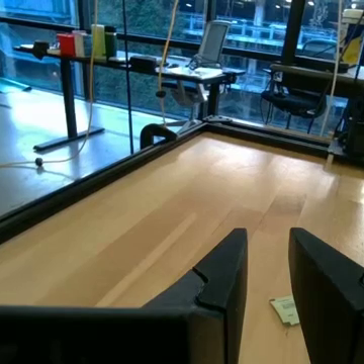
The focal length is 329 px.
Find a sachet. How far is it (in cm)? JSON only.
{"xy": [284, 309], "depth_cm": 31.3}
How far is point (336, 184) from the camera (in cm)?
60.1
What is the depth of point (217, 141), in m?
0.740
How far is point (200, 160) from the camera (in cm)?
62.7
